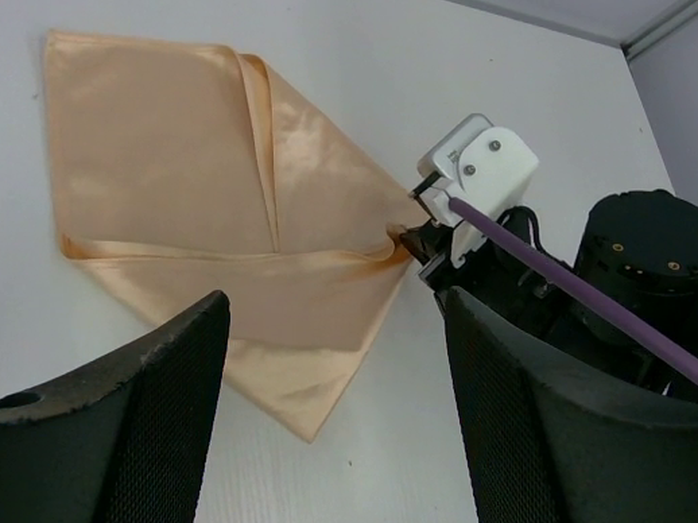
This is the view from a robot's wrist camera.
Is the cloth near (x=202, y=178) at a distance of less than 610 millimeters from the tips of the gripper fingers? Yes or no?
yes

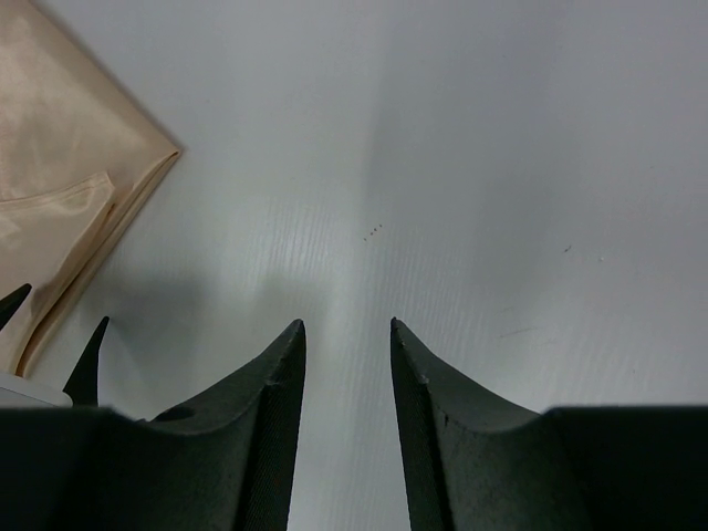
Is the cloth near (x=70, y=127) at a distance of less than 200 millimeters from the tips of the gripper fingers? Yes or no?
no

